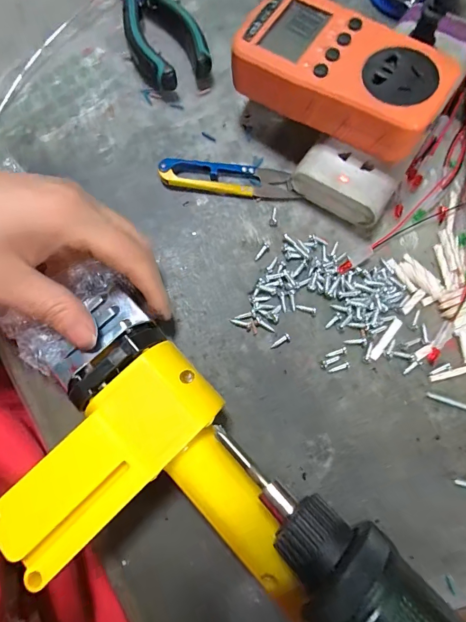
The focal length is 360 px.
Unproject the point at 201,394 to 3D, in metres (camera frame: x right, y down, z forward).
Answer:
(-0.016, 0.042, 0.186)

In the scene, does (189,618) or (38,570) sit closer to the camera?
(38,570)

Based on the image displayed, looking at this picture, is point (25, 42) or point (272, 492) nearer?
point (272, 492)

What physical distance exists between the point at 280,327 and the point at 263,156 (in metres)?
0.129

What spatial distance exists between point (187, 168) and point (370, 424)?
209mm

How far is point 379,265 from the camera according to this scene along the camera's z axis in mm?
243

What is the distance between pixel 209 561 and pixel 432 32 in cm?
36.4

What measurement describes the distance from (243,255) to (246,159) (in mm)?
76

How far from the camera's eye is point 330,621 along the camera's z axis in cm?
12.8

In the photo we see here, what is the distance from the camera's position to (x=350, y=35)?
0.211m

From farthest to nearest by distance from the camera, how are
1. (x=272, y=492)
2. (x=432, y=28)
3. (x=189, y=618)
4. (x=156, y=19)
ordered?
(x=156, y=19)
(x=432, y=28)
(x=189, y=618)
(x=272, y=492)

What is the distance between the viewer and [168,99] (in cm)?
26.8

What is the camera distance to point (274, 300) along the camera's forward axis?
9.38 inches

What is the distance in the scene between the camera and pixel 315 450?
0.727 ft

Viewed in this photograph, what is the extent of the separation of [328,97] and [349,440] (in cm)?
20.4

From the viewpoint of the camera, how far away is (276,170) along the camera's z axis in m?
0.259

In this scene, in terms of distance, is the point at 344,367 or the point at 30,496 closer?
the point at 30,496

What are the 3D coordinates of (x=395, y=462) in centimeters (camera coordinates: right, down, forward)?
(9.8, 9.1, 22.2)

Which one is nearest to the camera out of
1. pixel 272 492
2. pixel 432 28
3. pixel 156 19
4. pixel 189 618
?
pixel 272 492

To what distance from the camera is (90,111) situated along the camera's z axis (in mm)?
266

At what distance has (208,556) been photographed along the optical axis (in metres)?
0.208

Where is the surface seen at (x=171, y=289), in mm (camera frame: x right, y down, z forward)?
(-41, -15, 239)
